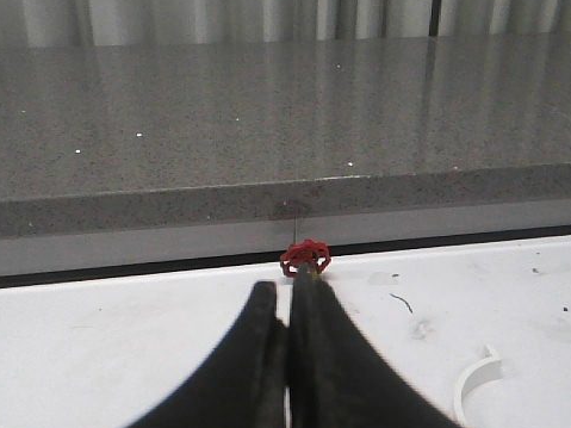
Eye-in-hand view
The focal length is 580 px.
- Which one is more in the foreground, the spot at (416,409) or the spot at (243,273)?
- The spot at (416,409) is closest.
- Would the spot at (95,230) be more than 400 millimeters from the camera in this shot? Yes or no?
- Yes.
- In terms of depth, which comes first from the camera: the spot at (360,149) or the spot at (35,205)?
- Going with the spot at (35,205).
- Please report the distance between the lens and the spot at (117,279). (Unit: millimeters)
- Approximately 608 millimeters.
